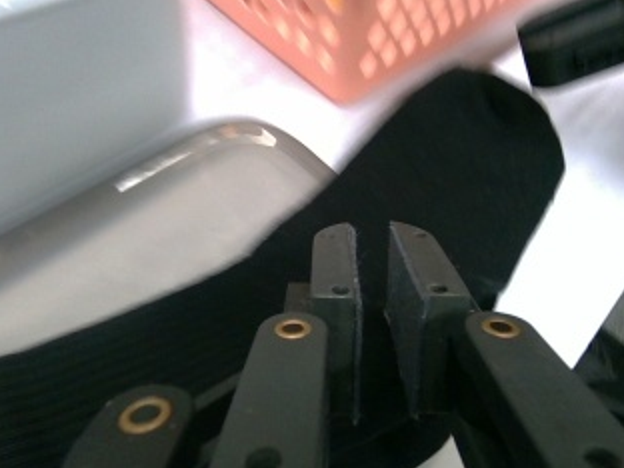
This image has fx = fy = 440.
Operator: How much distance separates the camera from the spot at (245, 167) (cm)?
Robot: roughly 19.1 centimetres
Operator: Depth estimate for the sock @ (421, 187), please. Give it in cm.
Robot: roughly 18.8 centimetres
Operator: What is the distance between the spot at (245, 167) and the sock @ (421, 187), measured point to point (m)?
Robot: roughly 0.077 metres
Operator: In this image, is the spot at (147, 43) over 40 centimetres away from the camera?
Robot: no
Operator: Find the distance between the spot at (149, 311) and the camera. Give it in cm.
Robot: roughly 13.3 centimetres
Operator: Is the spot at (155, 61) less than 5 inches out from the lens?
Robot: no
